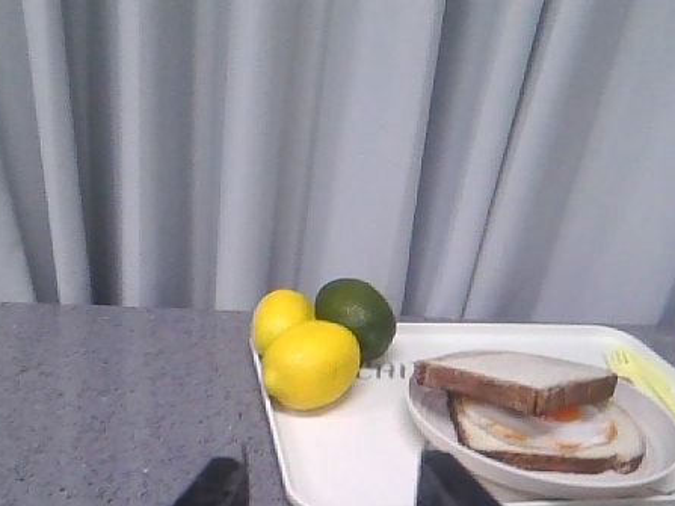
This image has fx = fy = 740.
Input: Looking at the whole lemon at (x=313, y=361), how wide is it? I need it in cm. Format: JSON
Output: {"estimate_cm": 7.2}
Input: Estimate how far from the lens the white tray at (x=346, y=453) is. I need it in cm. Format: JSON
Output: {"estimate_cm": 51.7}
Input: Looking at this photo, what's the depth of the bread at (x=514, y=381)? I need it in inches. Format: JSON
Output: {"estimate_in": 19.9}
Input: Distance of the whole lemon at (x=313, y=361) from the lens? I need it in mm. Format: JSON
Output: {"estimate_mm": 537}
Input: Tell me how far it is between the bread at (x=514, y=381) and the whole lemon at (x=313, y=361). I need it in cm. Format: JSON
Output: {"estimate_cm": 14.2}
